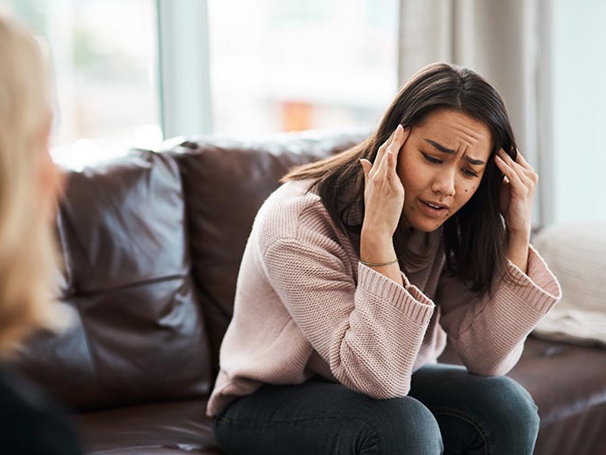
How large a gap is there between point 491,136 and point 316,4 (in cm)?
214

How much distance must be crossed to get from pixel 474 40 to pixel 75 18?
1297mm

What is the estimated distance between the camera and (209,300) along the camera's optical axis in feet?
7.39

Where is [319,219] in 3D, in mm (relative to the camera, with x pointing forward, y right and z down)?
(1743, 31, -14)

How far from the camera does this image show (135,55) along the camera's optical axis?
9.99ft

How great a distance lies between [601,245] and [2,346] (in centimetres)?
204

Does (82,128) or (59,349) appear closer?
(59,349)

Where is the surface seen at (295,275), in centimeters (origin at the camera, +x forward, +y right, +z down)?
(166, -1, 9)

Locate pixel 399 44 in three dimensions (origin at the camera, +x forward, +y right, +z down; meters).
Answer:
(3.02, 0.31, -0.59)

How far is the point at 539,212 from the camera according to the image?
3266 mm

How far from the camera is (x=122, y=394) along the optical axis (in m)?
2.07

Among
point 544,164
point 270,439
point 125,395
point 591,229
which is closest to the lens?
point 270,439

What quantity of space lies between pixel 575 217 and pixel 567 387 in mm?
1349

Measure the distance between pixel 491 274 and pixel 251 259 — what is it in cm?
49

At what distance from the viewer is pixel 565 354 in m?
2.29

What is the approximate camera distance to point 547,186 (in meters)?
3.23

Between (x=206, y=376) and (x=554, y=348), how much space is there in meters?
0.88

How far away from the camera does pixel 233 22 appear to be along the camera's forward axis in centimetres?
343

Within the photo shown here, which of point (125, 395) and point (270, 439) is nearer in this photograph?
point (270, 439)

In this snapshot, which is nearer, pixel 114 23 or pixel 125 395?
pixel 125 395

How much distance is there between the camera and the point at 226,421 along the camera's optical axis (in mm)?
1794

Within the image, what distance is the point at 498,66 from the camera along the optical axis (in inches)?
123

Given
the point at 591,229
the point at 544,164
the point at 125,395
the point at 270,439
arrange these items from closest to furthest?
the point at 270,439
the point at 125,395
the point at 591,229
the point at 544,164
